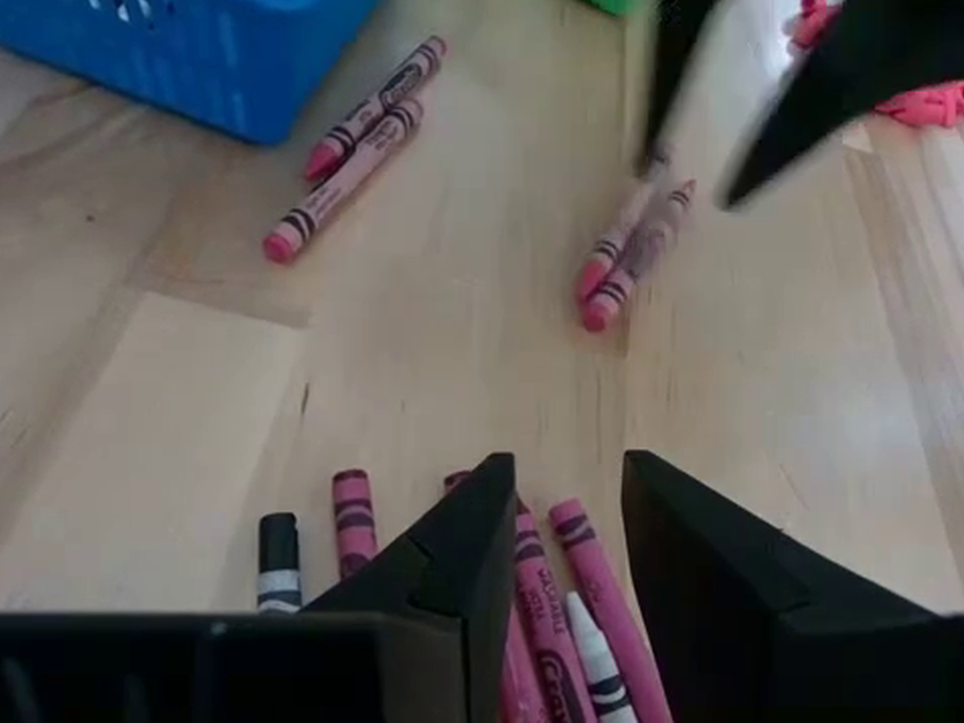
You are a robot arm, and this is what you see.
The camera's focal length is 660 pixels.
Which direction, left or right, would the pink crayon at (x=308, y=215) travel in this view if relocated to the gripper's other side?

right

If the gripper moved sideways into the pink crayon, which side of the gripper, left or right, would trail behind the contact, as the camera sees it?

right

